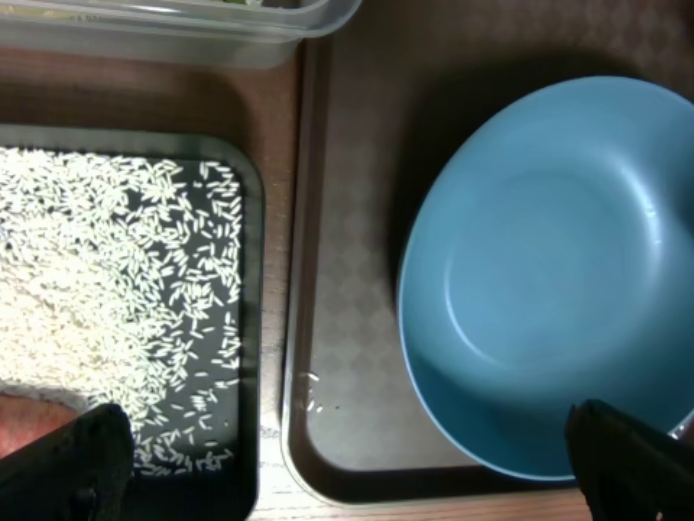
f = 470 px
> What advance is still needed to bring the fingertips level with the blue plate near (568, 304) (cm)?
17.1 centimeters
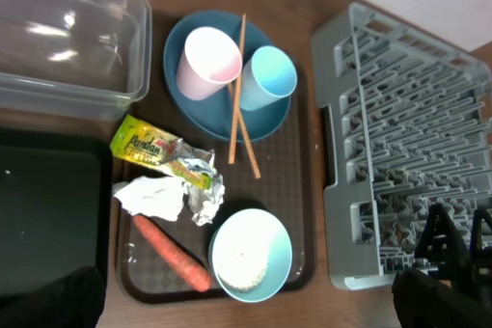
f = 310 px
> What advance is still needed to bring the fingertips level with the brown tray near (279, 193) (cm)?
37.0 centimeters
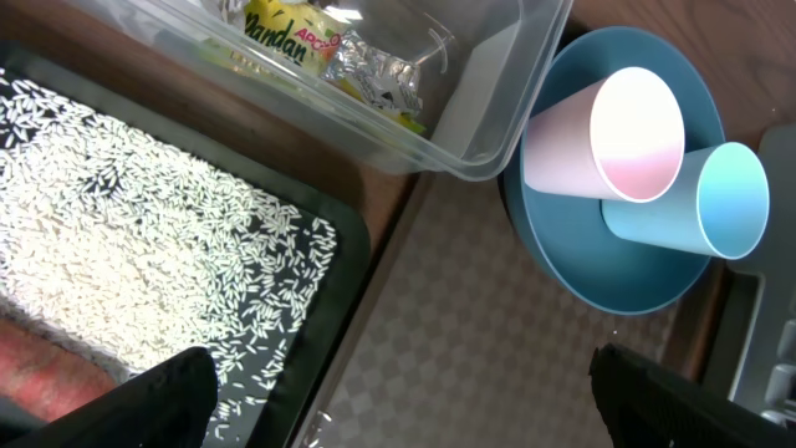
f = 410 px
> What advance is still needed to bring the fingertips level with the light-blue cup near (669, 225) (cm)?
17.1 centimeters
